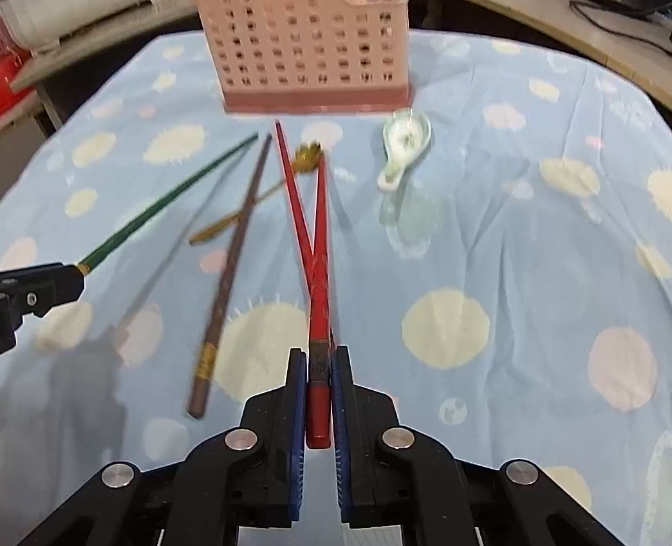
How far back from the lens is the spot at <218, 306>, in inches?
Around 8.6 inches.
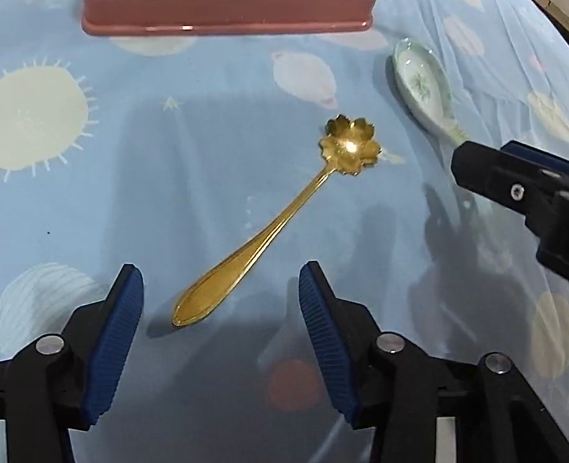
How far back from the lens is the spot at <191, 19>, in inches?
Around 7.0 inches.
